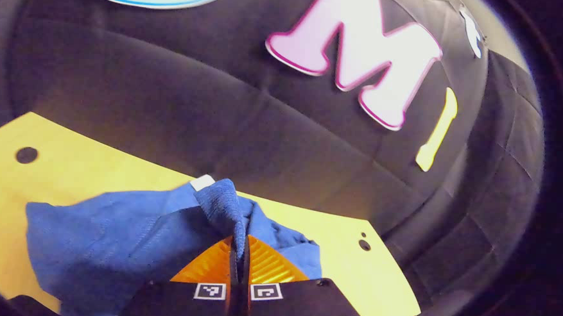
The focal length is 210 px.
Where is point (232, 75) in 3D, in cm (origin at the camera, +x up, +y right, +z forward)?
(14.5, -7.2, 28.8)

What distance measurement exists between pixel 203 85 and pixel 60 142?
358 millimetres

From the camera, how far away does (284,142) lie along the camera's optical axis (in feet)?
1.299

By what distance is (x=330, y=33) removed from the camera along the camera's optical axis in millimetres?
273

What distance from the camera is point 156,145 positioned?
1.091 feet

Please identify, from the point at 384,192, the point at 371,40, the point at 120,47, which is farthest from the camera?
the point at 384,192

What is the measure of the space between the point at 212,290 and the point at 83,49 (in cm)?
41.3

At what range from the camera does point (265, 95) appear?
1.061ft

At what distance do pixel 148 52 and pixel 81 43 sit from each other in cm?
14.3

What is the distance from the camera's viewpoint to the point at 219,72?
279mm

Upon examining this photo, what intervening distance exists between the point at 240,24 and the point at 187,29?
8.0 cm

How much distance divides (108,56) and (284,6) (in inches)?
11.70

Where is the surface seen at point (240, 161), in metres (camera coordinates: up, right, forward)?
(-0.009, -0.081, 0.400)

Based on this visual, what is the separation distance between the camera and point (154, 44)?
0.215 m

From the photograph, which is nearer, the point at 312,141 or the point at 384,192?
the point at 312,141

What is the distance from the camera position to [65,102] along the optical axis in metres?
0.213

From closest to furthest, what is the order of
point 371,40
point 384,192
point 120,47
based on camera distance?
point 120,47 < point 371,40 < point 384,192

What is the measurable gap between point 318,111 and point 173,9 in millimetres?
312

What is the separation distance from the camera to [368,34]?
0.927ft

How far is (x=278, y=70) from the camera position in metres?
0.299

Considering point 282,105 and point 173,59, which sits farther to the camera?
point 282,105

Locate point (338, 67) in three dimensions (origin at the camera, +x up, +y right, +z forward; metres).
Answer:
(0.171, 0.105, 0.311)
